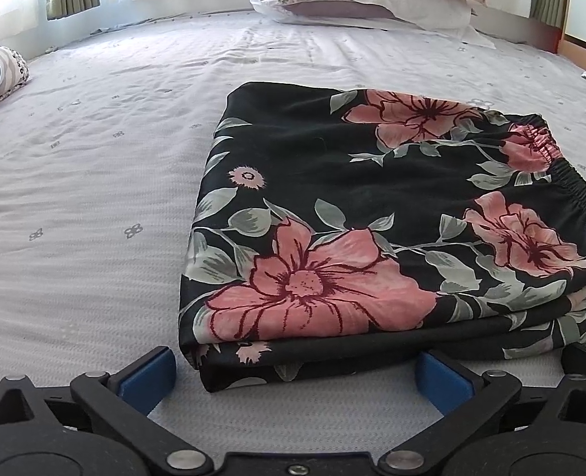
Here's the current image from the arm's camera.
camera range to the bed sheet located at <66, 187> (centimetres)	27.1
the point at <103, 81> camera range (centimetres)	55.1
more distant: the elastic waistband located at <584, 187> or the point at <281, 70>	point at <281, 70>
distance camera to the point at <267, 334> (centimetres)	14.2
viewer distance to the point at <388, 134> (centimetres)	30.5
